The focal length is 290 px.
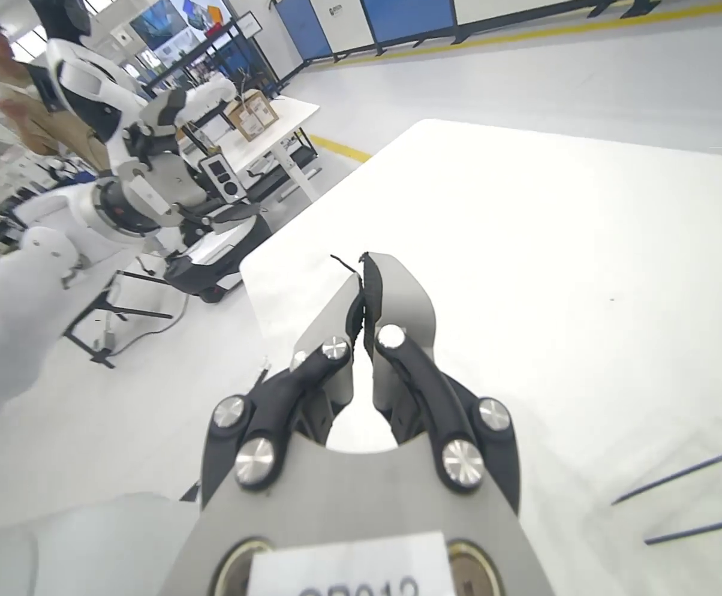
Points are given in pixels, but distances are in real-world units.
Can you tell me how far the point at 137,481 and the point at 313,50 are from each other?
17.351ft

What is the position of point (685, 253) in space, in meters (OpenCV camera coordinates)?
(0.322, -0.045, 0.252)

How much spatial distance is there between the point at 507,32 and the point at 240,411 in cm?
299.5

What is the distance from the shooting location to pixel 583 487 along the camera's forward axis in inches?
8.37

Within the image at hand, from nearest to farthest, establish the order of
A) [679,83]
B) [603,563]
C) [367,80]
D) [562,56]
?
[603,563] → [679,83] → [562,56] → [367,80]

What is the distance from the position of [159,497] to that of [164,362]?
1.916m

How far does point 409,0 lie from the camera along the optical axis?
231.1 centimetres

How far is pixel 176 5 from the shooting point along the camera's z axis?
3314 millimetres

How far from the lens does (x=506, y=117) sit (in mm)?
1429

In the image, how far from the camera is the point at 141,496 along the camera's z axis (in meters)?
0.408

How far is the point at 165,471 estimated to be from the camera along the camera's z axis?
1.490 metres

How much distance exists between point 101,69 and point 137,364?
1893 millimetres

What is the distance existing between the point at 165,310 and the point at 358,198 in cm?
246.9

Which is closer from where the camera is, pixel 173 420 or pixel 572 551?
pixel 572 551

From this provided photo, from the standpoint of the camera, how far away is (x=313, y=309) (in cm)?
44.6

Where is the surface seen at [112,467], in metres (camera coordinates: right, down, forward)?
(-1.444, 0.983, 1.690)

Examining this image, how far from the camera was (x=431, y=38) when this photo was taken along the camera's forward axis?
2.422 metres

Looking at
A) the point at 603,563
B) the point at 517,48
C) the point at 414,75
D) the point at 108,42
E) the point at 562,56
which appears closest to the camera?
the point at 603,563

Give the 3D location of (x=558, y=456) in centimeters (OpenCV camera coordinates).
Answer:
(16.5, 12.9, 22.8)

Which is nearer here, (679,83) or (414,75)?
(679,83)

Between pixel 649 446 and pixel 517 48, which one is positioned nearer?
pixel 649 446

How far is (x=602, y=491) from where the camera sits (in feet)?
0.678

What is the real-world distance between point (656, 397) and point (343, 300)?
0.926 feet
